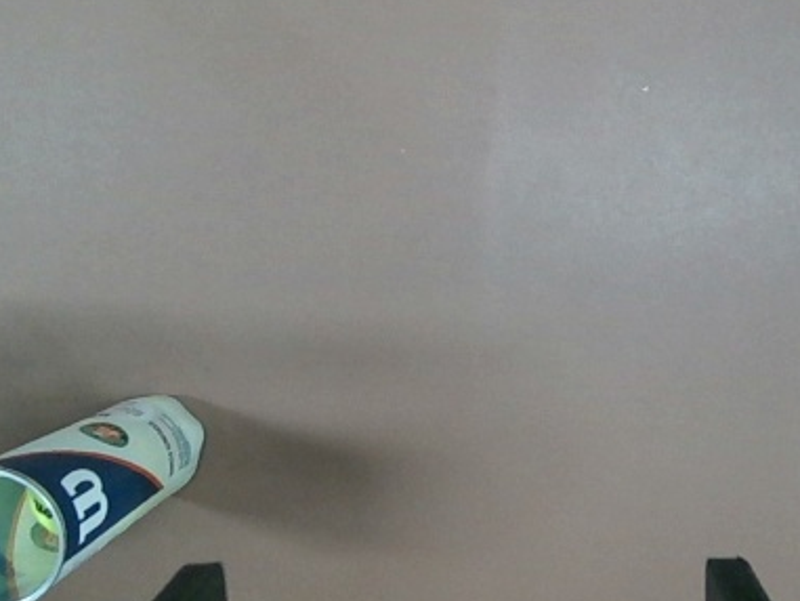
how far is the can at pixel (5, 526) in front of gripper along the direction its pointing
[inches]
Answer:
11.4 in
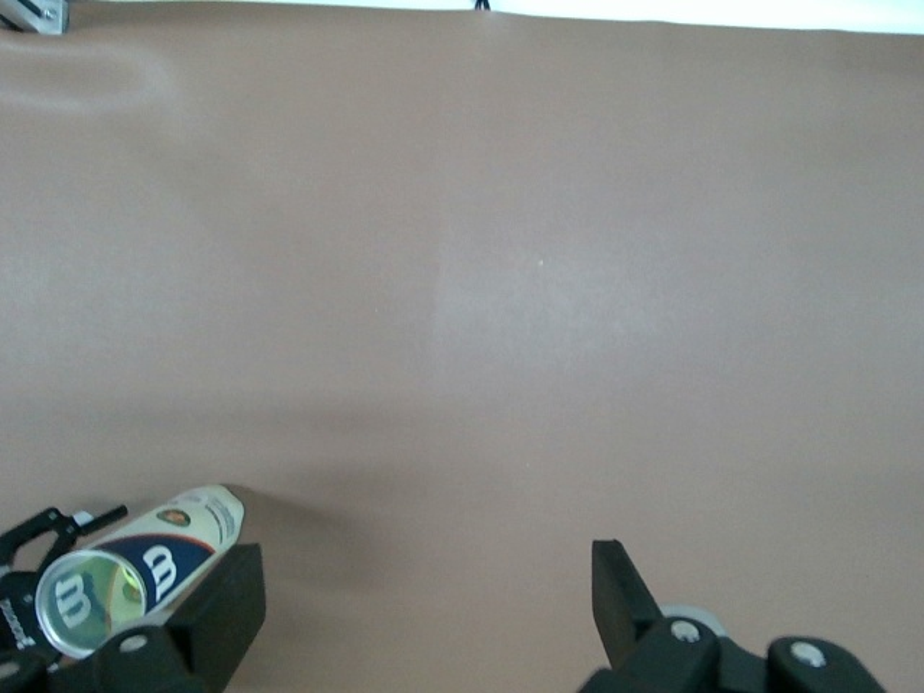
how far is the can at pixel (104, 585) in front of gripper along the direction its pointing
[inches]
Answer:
10.8 in
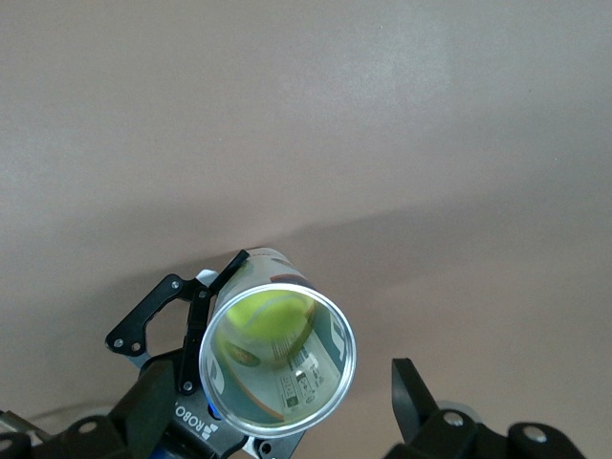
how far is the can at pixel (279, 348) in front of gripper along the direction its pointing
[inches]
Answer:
3.6 in
